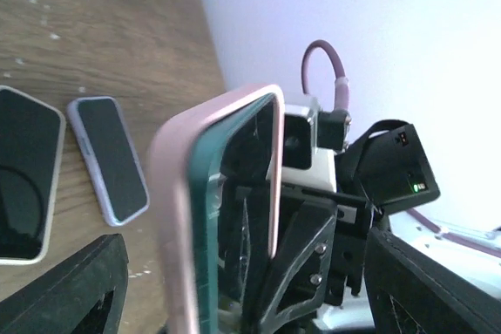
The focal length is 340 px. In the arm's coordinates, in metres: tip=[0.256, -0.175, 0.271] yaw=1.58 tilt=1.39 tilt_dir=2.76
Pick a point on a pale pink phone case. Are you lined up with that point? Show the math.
Pale pink phone case: pixel (174, 139)
Going straight down, the gripper lands: left of the image
Gap right in the image ≈ -0.033 m (measured in the arm's xy plane; from this camera angle, the point appears right of the landing spot)
Gap up in the image ≈ 0.017 m
Image right, in the arm's axes = (cos(yaw), sin(yaw)) = (cos(1.58), sin(1.58)) = (-0.009, 1.000)
Image up, in the arm's axes = (-sin(yaw), cos(yaw)) = (-1.000, -0.009)
Move = gap right × image right + gap up × image up = -0.033 × (-0.009, 1.000) + 0.017 × (-1.000, -0.009) = (-0.017, -0.033) m
New position = tip + move = (0.256, -0.175) + (-0.017, -0.033) = (0.239, -0.208) m
Distance to move = √((-0.017)² + (-0.033)²) = 0.037 m
Lined up (within 0.02 m)? 0.037 ≥ 0.02, so no
